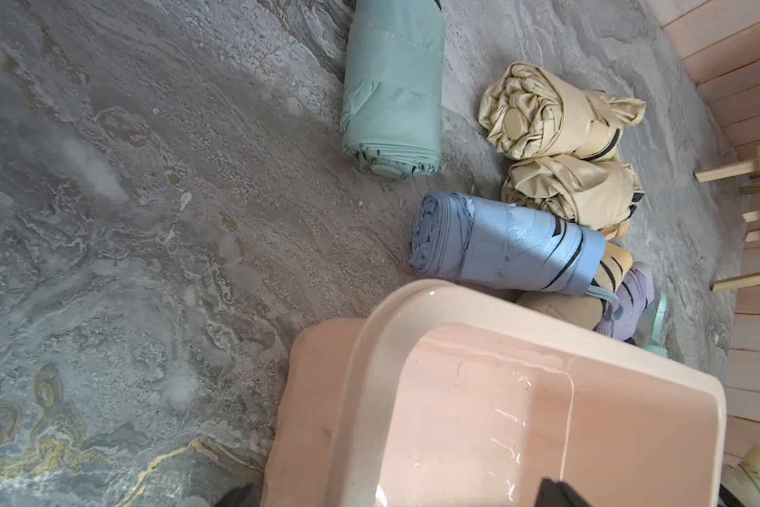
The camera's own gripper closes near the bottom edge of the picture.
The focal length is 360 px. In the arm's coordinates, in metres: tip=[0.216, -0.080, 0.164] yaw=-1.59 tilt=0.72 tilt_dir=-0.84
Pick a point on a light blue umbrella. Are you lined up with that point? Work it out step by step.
Light blue umbrella: pixel (391, 129)
Going straight down, the gripper lands at: (348, 454)
Error right in the picture ~ 0.067 m
Error up in the picture ~ 0.144 m
Picture right, in the arm's axes = (cos(yaw), sin(yaw)) = (cos(-1.59), sin(-1.59)) = (-0.019, -1.000)
Picture up, in the arm's axes = (-sin(yaw), cos(yaw)) = (1.000, -0.019)
Move = error right * picture right + error up * picture up = 0.067 * (-0.019, -1.000) + 0.144 * (1.000, -0.019) = (0.143, -0.070) m
New position = tip + move = (0.216, -0.080) + (0.143, -0.070) = (0.359, -0.150) m
Distance to move = sqrt(0.143**2 + (-0.070)**2) = 0.159 m
Lined up (within 0.02 m)? 0.159 >= 0.02, so no
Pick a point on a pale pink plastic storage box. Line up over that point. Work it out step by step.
Pale pink plastic storage box: pixel (456, 398)
Going straight down, the gripper lands at: (348, 454)
Error right in the picture ~ 0.144 m
Error up in the picture ~ -0.028 m (as if seen from straight overhead; perspective puts the point's pixel above the landing spot)
Picture right, in the arm's axes = (cos(yaw), sin(yaw)) = (cos(-1.59), sin(-1.59)) = (-0.019, -1.000)
Picture up, in the arm's axes = (-sin(yaw), cos(yaw)) = (1.000, -0.019)
Move = error right * picture right + error up * picture up = 0.144 * (-0.019, -1.000) + (-0.028) * (1.000, -0.019) = (-0.031, -0.143) m
New position = tip + move = (0.216, -0.080) + (-0.031, -0.143) = (0.185, -0.223) m
Distance to move = sqrt((-0.031)**2 + (-0.143)**2) = 0.146 m
Lined up before the move (within 0.02 m)? 0.146 >= 0.02, so no
